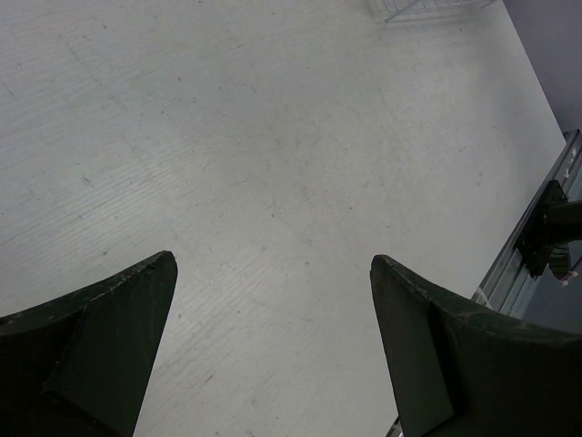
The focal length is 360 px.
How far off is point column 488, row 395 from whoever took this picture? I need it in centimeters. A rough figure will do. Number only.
6
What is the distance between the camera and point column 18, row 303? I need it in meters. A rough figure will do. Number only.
0.22
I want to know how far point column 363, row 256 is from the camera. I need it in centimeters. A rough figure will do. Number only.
37
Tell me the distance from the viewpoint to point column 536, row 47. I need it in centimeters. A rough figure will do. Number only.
69
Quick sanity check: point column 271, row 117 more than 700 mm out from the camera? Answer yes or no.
No.
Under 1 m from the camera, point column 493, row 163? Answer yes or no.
Yes.
